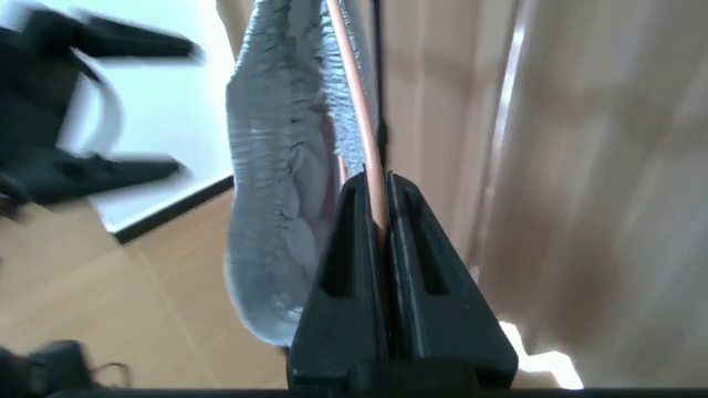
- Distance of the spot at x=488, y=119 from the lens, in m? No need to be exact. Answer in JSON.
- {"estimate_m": 0.7}
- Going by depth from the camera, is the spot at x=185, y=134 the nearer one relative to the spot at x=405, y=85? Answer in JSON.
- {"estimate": false}
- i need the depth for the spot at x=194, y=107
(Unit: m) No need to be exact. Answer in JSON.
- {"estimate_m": 1.7}
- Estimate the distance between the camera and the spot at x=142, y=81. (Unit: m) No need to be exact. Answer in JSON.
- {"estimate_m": 1.5}
